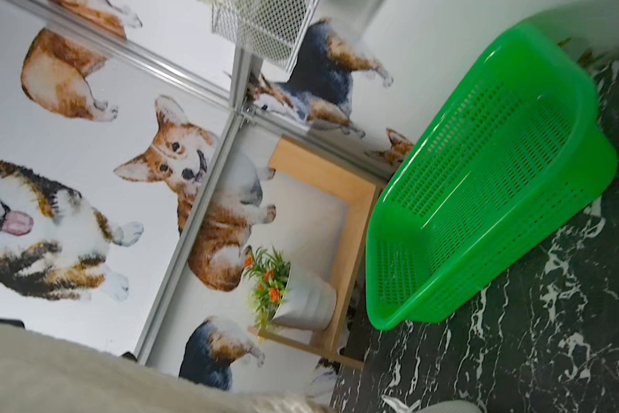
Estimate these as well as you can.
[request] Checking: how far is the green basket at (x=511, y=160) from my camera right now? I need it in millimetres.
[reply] 505 mm
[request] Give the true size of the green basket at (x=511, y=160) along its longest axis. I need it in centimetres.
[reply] 37.1 cm
